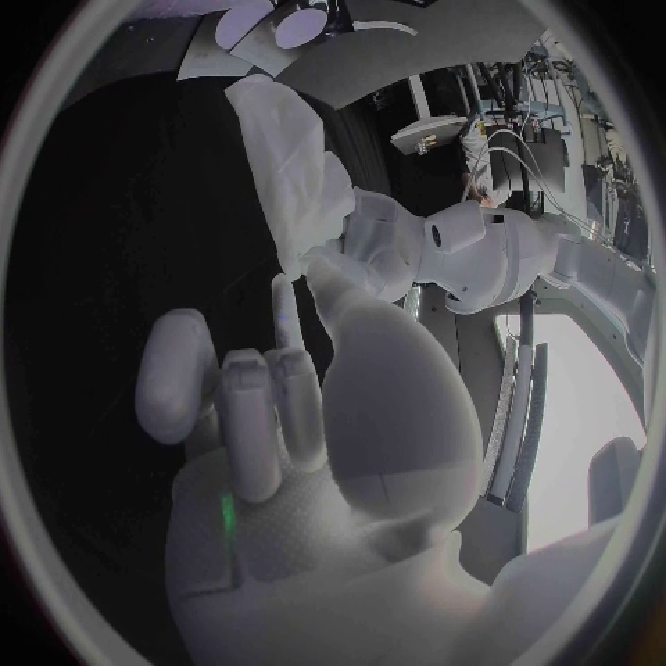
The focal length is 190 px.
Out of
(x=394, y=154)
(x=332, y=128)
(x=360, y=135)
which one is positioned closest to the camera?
(x=332, y=128)

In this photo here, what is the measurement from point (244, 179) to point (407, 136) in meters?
1.12

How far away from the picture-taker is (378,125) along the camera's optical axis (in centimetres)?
173.2

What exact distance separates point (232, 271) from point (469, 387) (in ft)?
6.51

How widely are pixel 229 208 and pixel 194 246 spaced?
154 millimetres

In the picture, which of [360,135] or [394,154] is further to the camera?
[394,154]

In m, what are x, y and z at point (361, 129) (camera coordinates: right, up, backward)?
(0.306, 1.547, -1.379)

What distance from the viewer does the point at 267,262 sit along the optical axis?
0.63 m

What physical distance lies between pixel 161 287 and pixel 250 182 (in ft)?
1.33

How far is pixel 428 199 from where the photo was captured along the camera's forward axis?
79.11 inches

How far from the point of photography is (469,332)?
73.73 inches

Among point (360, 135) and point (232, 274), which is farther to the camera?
point (360, 135)

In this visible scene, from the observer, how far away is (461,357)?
174.0 centimetres

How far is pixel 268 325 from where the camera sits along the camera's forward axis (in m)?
0.64

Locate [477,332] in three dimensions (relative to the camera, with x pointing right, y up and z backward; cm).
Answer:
(173.8, 1.0, -180.8)

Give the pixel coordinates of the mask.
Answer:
(293, 168)

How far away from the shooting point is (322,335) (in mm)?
878

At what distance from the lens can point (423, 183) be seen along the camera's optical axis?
192.3 cm
